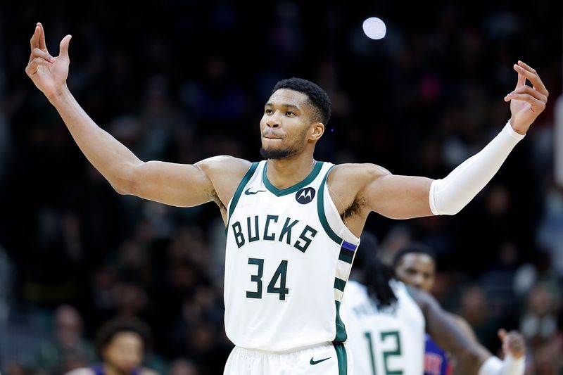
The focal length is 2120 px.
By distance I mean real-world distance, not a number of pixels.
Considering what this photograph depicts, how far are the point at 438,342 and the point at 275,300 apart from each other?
4.51m

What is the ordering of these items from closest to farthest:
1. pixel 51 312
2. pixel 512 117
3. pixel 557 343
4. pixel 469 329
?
pixel 512 117
pixel 469 329
pixel 557 343
pixel 51 312

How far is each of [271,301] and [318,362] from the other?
39 centimetres

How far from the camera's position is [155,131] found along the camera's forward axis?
1093 inches

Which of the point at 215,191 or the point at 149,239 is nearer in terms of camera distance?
the point at 215,191

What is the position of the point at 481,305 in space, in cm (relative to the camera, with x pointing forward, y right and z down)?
(2287, 216, 128)

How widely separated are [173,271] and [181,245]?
0.64 m

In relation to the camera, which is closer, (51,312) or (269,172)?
(269,172)

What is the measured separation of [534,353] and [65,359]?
16.1 ft

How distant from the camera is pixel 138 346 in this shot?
16984 mm

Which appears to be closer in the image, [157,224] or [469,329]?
[469,329]

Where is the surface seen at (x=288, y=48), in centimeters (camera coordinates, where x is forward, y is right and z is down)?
(2923, 10, -193)

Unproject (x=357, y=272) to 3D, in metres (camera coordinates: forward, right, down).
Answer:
(15.69, 0.56, 0.63)

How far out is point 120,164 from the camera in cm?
1134

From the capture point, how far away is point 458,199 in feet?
33.9

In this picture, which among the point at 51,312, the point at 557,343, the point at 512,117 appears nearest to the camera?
the point at 512,117

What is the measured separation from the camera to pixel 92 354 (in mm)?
23031

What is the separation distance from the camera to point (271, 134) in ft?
36.0

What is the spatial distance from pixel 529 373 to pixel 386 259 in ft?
9.55

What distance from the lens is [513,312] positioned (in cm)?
2303

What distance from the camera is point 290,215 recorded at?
10797 millimetres

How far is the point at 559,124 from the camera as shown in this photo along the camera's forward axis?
1864 centimetres

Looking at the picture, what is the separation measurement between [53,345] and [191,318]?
1701mm
